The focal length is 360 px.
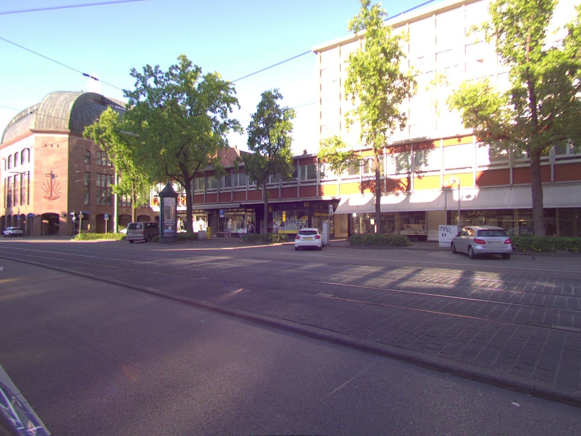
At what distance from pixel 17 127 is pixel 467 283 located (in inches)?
3150

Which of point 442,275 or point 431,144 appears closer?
point 442,275

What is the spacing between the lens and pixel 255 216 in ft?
142

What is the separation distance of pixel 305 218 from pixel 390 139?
44.8ft

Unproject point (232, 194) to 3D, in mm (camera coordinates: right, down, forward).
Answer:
(-6402, -2543, 40394)

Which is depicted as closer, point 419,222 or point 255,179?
point 255,179

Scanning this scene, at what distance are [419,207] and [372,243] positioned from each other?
18.7 ft

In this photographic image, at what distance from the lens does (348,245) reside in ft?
90.5

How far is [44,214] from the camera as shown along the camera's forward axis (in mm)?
56892

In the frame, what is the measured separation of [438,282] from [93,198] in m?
63.9

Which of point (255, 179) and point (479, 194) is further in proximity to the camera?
point (255, 179)

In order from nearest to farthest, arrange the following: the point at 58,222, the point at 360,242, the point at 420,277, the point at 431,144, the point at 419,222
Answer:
the point at 420,277
the point at 360,242
the point at 431,144
the point at 419,222
the point at 58,222

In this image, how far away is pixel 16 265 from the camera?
13757 millimetres

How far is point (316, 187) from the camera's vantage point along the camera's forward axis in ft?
111

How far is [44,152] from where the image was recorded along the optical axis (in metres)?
57.1

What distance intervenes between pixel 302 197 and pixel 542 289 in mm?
27825

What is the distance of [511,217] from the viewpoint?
30.4m

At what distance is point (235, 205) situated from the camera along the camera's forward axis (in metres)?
40.4

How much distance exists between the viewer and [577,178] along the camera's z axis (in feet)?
72.5

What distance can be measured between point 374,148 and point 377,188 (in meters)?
2.78

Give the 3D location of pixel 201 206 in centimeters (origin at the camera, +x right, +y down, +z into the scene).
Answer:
(-1075, -140, 4397)

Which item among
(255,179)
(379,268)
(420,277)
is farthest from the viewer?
(255,179)

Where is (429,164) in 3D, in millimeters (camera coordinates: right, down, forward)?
(10732, -3981, 27881)
